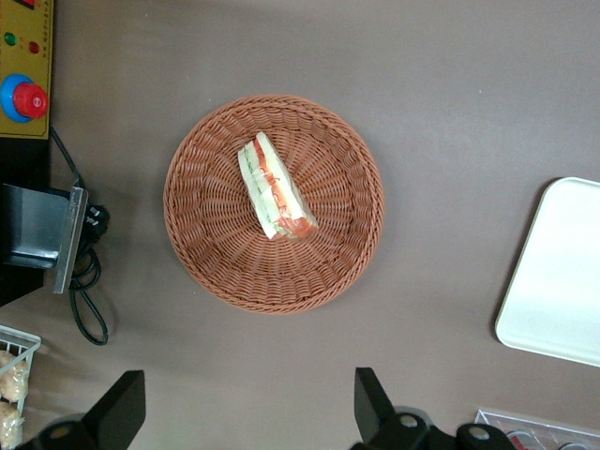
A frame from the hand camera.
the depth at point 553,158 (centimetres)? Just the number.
50.4
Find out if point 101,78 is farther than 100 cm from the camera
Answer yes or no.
No.
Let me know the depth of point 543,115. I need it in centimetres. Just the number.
49.4
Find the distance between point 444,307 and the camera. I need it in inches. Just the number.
21.9
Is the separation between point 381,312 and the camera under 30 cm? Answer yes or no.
No.
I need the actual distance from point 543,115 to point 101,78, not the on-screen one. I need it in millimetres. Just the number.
616
